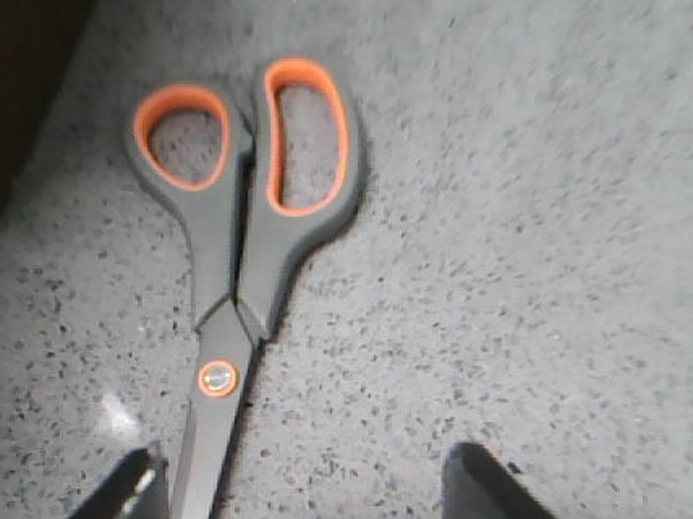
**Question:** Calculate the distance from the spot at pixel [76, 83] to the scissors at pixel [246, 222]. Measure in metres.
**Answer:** Estimated: 0.090 metres.

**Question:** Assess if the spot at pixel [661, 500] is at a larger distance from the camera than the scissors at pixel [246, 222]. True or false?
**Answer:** False.

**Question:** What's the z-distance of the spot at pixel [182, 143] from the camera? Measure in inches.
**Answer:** 10.5 inches from the camera.

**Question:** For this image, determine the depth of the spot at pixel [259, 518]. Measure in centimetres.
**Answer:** The depth is 20.5 centimetres.

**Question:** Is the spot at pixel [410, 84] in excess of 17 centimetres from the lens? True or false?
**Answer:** True.

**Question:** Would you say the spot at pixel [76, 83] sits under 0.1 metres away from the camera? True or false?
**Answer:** False.

